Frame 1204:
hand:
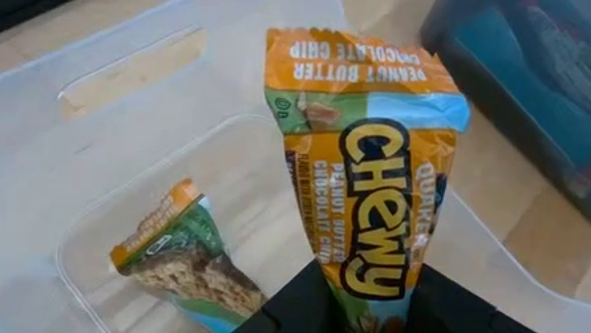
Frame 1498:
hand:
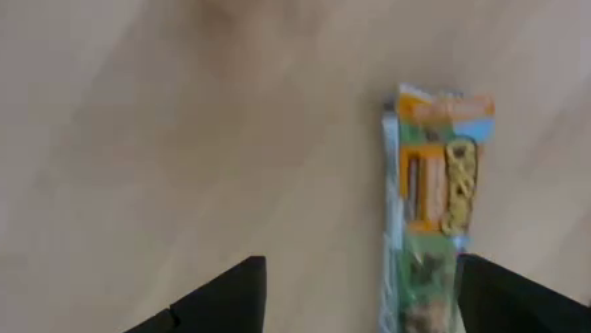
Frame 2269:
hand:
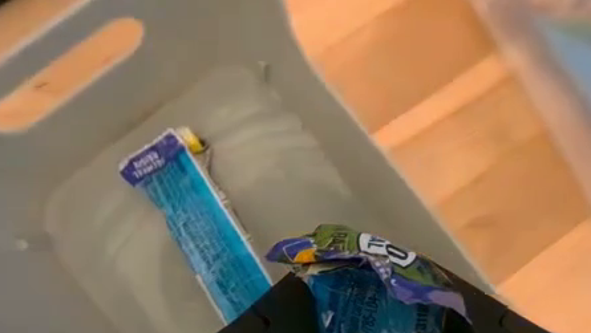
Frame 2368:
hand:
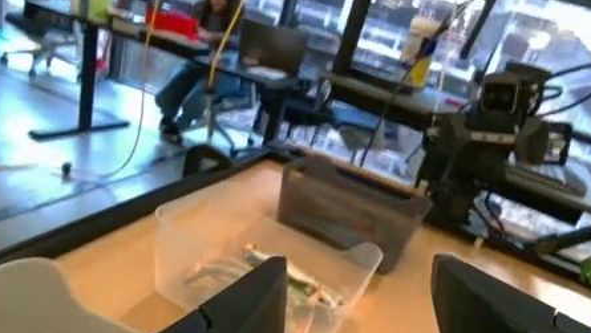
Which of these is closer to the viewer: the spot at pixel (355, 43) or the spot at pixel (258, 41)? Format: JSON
{"value": "spot at pixel (355, 43)"}
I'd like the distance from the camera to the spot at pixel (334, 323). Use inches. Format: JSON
{"value_in": 13.4}
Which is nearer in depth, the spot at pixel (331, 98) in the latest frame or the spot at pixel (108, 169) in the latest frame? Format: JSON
{"value": "spot at pixel (331, 98) in the latest frame"}
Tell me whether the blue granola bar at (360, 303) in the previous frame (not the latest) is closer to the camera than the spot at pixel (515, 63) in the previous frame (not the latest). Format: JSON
{"value": true}
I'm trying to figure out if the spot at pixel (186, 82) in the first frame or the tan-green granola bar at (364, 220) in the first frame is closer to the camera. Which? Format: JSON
{"value": "tan-green granola bar at (364, 220) in the first frame"}
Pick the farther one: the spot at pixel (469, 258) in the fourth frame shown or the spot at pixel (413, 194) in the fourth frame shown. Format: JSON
{"value": "spot at pixel (413, 194) in the fourth frame shown"}
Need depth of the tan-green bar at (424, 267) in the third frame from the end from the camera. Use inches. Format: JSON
{"value_in": 5.8}
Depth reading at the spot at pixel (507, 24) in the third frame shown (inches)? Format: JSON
{"value_in": 8.7}
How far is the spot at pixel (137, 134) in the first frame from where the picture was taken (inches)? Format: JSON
{"value_in": 7.8}
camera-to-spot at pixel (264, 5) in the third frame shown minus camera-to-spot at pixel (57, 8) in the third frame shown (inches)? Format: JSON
{"value_in": -2.4}
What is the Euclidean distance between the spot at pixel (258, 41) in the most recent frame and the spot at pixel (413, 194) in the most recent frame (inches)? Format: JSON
{"value_in": 64.4}
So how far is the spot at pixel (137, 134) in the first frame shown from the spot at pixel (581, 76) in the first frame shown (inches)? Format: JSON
{"value_in": 8.5}
